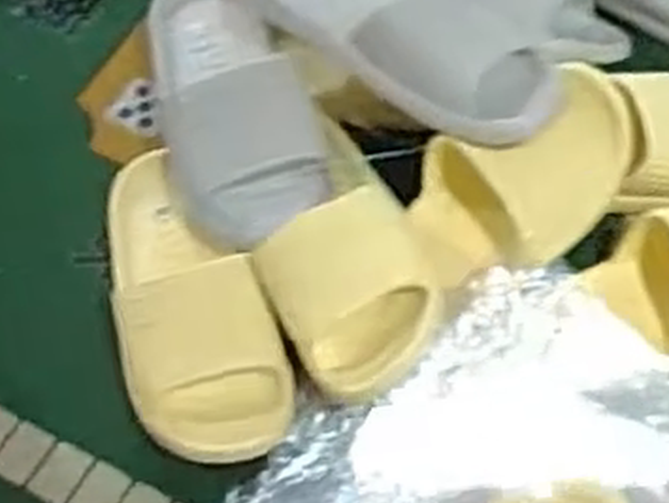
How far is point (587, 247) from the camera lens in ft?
2.685

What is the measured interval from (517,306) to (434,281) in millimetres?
59

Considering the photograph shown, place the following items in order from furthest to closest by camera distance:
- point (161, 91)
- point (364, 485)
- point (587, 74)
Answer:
point (161, 91)
point (587, 74)
point (364, 485)

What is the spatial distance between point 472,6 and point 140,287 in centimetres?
28.5

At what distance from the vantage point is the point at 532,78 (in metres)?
0.810

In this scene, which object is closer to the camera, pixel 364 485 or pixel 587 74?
pixel 364 485

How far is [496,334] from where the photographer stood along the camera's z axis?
77.7cm

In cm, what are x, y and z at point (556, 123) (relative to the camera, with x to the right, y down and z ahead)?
(14.2, -8.2, 78.4)

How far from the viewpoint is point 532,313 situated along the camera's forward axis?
785mm

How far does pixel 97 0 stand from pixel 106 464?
0.376m

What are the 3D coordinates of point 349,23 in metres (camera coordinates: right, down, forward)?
(0.011, -0.152, 0.836)

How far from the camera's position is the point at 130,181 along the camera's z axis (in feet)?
2.905

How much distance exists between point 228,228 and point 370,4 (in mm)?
181

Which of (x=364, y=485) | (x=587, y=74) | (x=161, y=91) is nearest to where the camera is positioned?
(x=364, y=485)

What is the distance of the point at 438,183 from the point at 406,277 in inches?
3.29

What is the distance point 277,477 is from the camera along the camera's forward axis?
757 mm

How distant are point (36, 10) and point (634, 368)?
1.745 feet

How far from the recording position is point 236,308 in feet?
2.566

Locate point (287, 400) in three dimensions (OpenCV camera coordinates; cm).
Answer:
(-3.0, 9.4, 77.4)

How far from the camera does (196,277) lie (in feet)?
2.590

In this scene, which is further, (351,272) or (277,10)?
(277,10)

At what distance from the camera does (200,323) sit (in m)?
0.785
